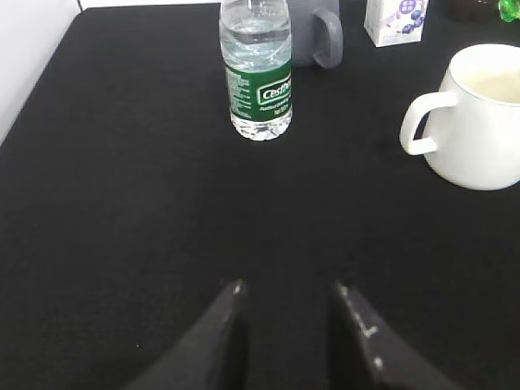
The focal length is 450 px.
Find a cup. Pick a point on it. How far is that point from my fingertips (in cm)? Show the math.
Where the fingertips would meet: pixel (286, 327), depth ~ 12.0 cm
Cup: pixel (496, 102), depth ~ 31.8 cm
Ahead = object depth - fingertip depth = 31.8 - 12.0 = 19.8 cm
Right of the fingertips ~ 15.0 cm
Down from the fingertips ~ -9.9 cm
Total distance = sqrt(ahead**2 + right**2 + down**2) = sqrt(19.8**2 + 15.0**2 + (-9.9)**2) = 26.7 cm
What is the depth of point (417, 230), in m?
0.347
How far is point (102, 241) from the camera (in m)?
0.348
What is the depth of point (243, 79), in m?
0.372
